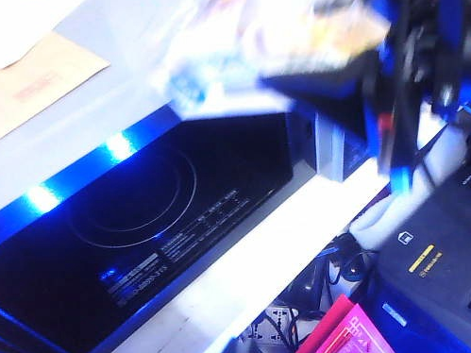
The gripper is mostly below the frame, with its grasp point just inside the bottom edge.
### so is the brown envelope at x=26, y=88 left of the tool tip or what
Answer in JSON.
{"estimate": true}

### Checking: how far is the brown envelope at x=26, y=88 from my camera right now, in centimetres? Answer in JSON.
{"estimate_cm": 33.0}

